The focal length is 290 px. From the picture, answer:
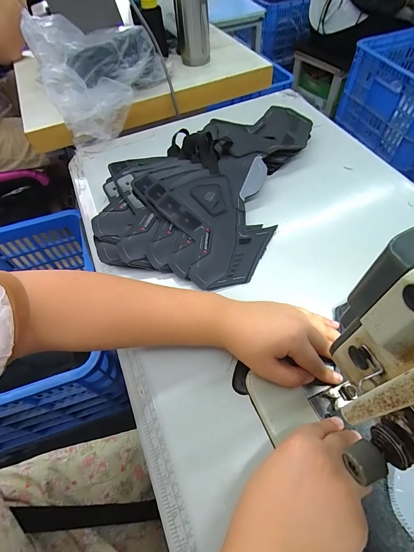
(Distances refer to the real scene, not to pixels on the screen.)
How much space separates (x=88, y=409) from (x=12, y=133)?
2.609 feet

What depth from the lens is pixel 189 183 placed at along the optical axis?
426mm

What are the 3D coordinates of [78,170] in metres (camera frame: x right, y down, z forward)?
(-0.240, -0.197, 0.538)

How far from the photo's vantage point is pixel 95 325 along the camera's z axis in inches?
10.85

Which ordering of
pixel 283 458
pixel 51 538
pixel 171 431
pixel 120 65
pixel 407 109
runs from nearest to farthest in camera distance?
pixel 283 458, pixel 171 431, pixel 51 538, pixel 120 65, pixel 407 109

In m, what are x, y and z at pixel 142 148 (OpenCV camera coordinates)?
(-0.132, -0.261, 0.591)

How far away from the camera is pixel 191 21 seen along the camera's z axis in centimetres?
65.1

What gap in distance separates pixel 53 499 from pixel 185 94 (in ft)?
2.444

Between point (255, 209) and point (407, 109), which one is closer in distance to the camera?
point (255, 209)

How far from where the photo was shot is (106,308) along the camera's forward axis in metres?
0.275

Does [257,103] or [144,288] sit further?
[257,103]

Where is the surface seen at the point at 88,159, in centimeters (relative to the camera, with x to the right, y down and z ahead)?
(-22.9, -22.5, 55.4)

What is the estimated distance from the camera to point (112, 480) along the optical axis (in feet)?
1.328

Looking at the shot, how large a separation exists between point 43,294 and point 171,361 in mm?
152

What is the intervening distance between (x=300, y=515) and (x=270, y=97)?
74.6cm

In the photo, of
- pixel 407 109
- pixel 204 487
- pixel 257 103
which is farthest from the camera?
pixel 407 109

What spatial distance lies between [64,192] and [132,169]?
2.999 feet

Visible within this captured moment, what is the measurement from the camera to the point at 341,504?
0.190m

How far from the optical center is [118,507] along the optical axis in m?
0.384

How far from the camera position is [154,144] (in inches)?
23.53

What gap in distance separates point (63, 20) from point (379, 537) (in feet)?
2.550

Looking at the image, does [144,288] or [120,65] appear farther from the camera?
[120,65]

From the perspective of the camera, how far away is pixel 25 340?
10.31 inches
